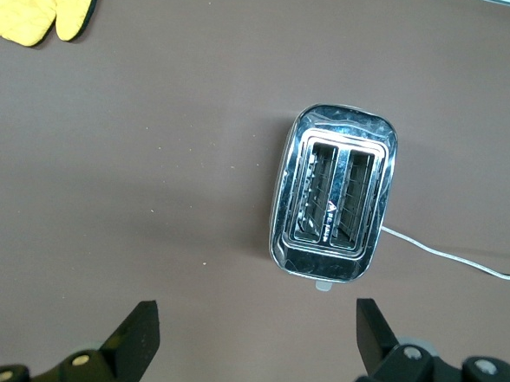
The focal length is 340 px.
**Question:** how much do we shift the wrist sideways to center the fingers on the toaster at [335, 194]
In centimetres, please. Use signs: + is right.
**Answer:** +9.0

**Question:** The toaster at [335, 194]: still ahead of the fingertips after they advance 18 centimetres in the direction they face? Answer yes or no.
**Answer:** Yes.

